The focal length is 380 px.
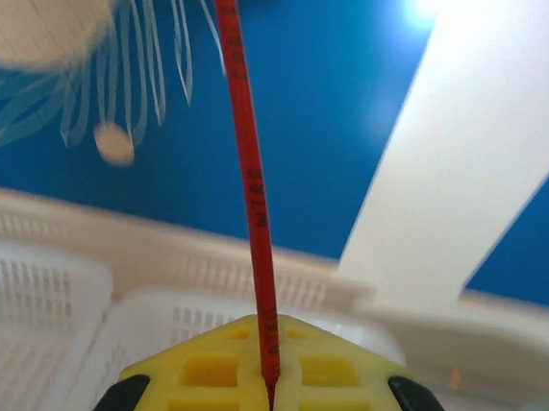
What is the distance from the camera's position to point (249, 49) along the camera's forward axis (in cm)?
26.3

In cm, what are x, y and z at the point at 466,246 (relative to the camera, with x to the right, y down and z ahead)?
(17.4, 3.7, 34.6)

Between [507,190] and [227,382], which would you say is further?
[507,190]

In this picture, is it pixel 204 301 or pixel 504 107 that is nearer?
pixel 504 107

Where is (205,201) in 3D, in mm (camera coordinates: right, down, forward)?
(-66, -4, 356)

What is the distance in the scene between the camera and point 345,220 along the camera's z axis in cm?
34.7

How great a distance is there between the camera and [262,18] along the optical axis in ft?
0.819

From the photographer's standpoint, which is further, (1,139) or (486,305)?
(486,305)

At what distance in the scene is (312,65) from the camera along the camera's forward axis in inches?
10.42

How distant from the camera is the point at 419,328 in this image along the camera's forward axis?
1.406 ft

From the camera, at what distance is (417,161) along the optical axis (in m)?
0.300

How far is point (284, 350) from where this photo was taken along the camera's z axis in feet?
0.237

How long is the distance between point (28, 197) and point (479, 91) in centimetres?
42.4

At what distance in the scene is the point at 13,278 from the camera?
368mm

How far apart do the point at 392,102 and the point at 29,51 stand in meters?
0.281

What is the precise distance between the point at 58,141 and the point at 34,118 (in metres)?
0.027

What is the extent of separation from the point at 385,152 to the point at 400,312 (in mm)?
203
